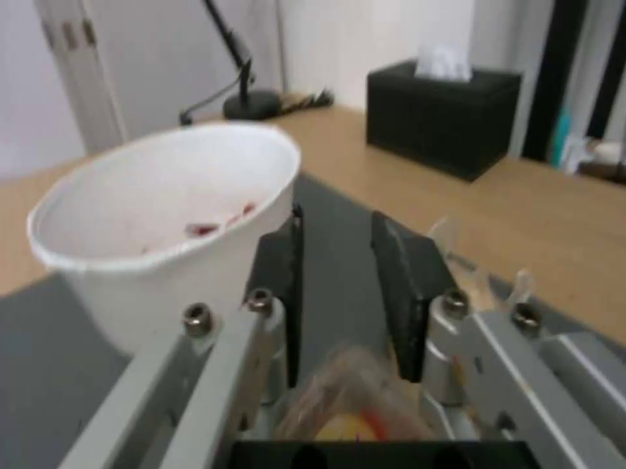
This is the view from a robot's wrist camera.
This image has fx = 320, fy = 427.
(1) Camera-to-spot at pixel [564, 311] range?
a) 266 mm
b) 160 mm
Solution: a
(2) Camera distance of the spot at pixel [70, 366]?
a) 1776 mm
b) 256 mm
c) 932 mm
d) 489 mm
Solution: b
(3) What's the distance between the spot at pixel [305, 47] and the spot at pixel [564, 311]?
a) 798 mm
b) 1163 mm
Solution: a
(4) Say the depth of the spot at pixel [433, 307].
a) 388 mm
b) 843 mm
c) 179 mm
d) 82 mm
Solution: d
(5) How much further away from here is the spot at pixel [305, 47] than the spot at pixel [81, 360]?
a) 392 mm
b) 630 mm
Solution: b
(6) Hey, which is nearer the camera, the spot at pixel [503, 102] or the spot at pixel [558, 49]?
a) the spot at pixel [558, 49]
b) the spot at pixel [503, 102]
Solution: b
